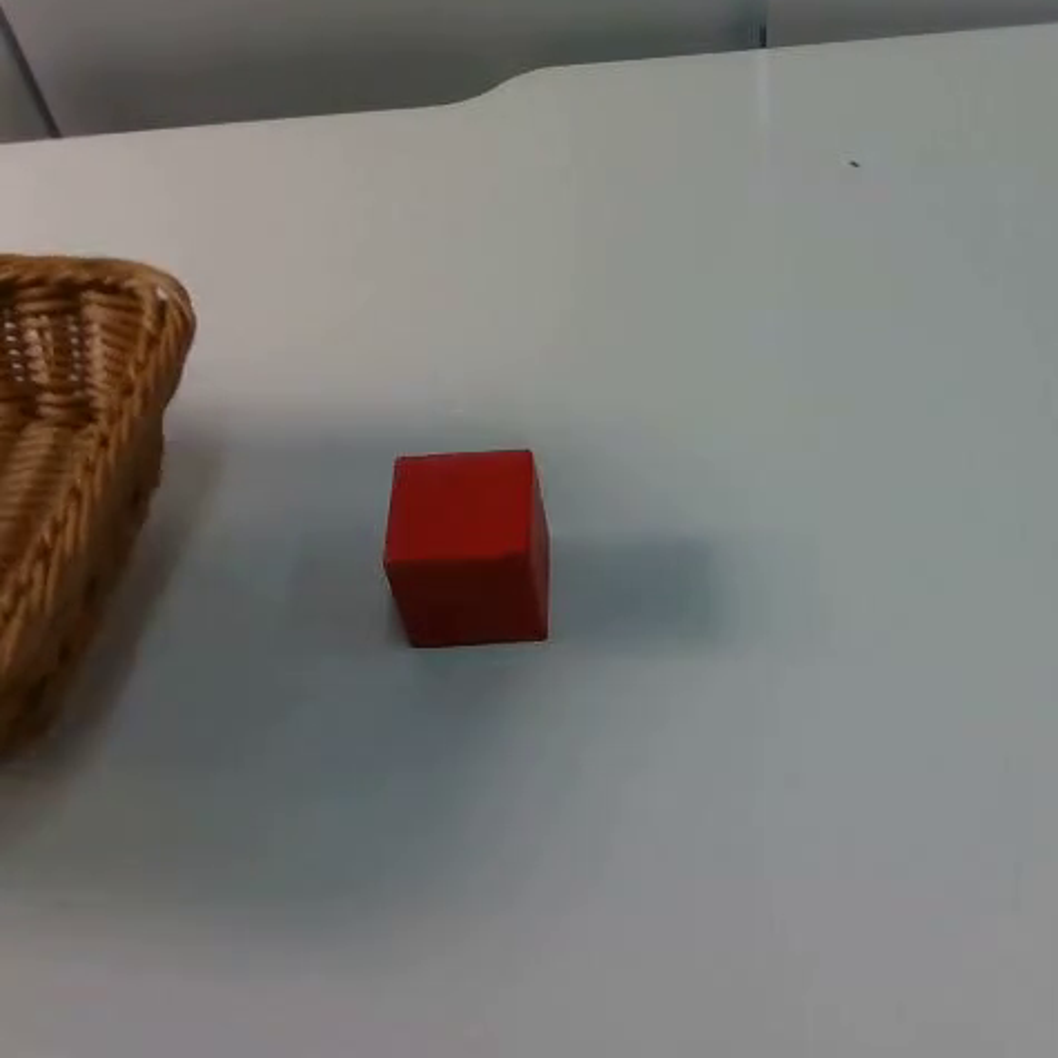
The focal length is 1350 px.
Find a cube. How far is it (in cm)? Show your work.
Location: (466, 546)
Endpoints: (462, 452), (470, 643)
Size in the image = √((470 - 462)² + (643 - 452)²) = 191 px
True size ≈ 6.8 cm
Distance from the camera = focal length · true size / size in the image = 1350 · 6.8 / 191 = 48.1 cm
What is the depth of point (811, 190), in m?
0.664
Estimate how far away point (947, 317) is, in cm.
59.5
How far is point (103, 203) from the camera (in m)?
0.681
